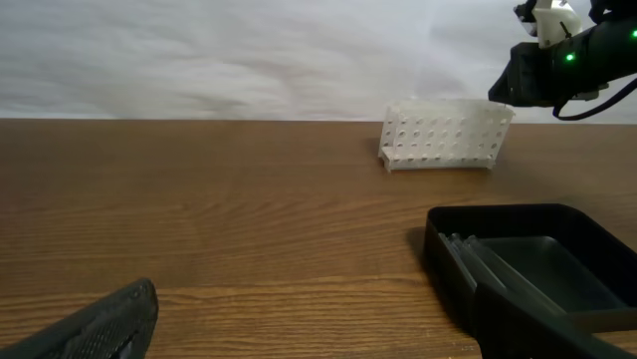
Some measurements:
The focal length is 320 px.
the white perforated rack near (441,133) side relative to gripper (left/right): right
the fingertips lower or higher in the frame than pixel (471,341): higher
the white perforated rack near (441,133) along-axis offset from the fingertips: 373 mm
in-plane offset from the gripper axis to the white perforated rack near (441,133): right: 172 mm / down: 68 mm
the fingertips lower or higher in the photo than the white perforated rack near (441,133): lower
